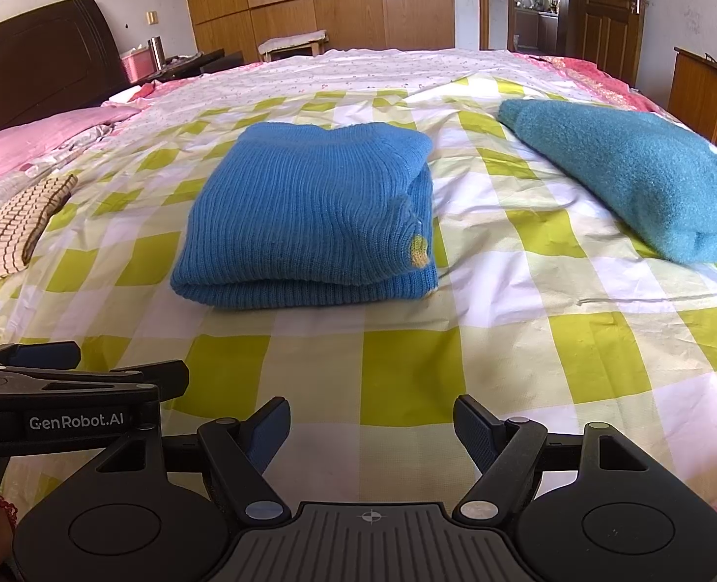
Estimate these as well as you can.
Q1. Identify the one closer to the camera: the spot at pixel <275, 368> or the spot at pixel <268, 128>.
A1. spot at pixel <275, 368>

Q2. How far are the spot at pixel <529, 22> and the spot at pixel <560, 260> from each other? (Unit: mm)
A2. 5953

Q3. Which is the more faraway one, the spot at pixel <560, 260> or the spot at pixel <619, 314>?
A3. spot at pixel <560, 260>

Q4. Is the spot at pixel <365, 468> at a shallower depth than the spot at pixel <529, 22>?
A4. yes

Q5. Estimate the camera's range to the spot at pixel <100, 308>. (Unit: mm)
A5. 248

